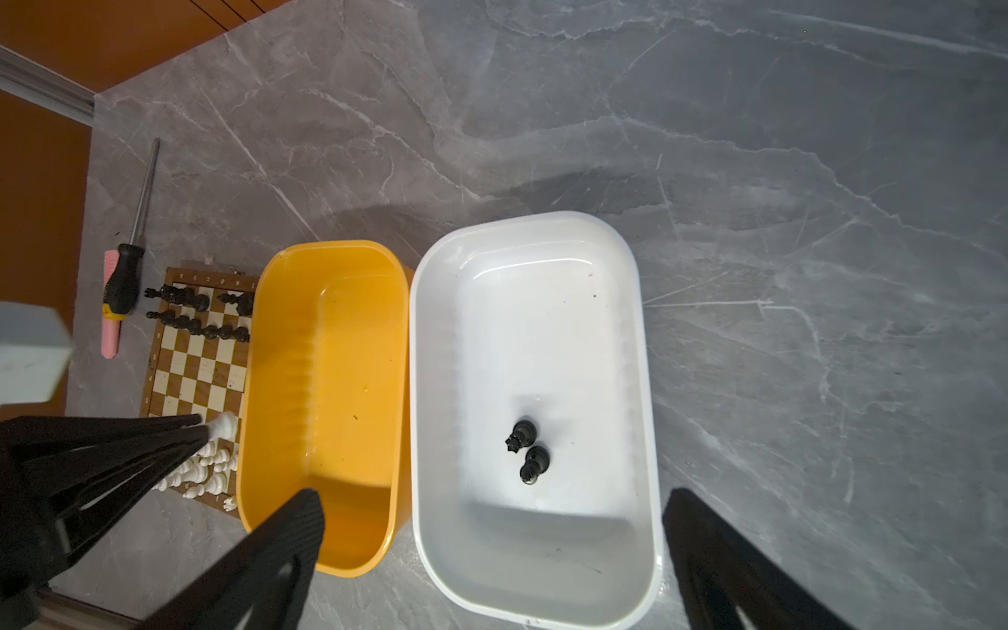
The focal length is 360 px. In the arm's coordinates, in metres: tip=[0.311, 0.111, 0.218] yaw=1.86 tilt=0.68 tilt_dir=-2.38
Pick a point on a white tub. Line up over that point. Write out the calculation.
White tub: at (638, 327)
Going straight down, the gripper lands at: (575, 404)
Gap right in the picture ~ 0.047 m
Gap up in the picture ~ 0.053 m
Picture right, in the arm's axes = (cos(yaw), sin(yaw)) = (cos(1.86), sin(1.86)) = (-0.285, 0.958)
Picture up, in the arm's axes = (-sin(yaw), cos(yaw)) = (-0.958, -0.285)
Move = gap right * picture right + gap up * picture up = 0.047 * (-0.285, 0.958) + 0.053 * (-0.958, -0.285) = (-0.064, 0.030) m
Goal = tip + move = (0.311, 0.111) + (-0.064, 0.030) = (0.247, 0.141) m
Length of the move = sqrt((-0.064)**2 + 0.030**2) = 0.071 m
Lined up already (within 0.02 m)? 0.071 >= 0.02, so no
